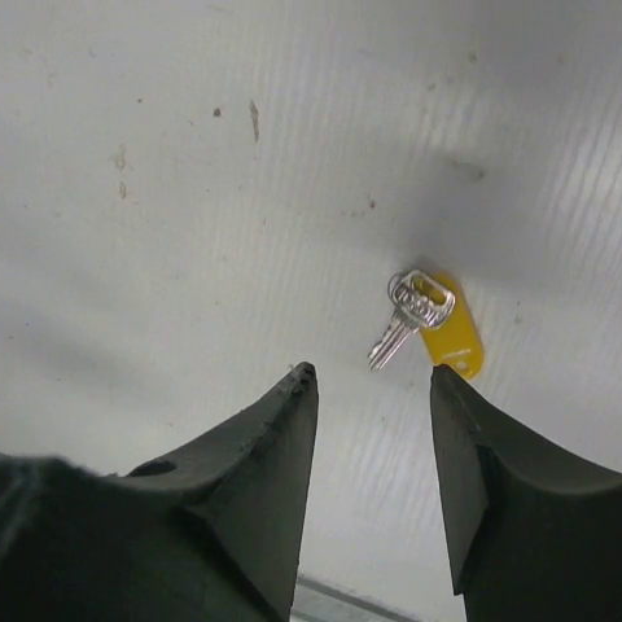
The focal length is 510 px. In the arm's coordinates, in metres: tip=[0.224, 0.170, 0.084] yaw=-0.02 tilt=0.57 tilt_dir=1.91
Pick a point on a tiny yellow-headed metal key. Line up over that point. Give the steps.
Tiny yellow-headed metal key: pixel (452, 344)
Where the gripper would land: (410, 305)
Gap right in the image: about 0.018 m
Gap up in the image: about -0.016 m
Image right, in the arm's axes = (cos(yaw), sin(yaw)) = (cos(-0.02), sin(-0.02)) = (1.000, -0.020)
Image up, in the arm's axes = (-sin(yaw), cos(yaw)) = (0.020, 1.000)
Move = gap right * image right + gap up * image up = 0.018 * (1.000, -0.020) + (-0.016) * (0.020, 1.000) = (0.018, -0.016) m
Goal = tip + move = (0.224, 0.170) + (0.018, -0.016) = (0.242, 0.154) m
Distance to move = sqrt(0.018^2 + (-0.016)^2) = 0.024 m
Lined up to begin with (within 0.02 m)? 0.024 >= 0.02, so no
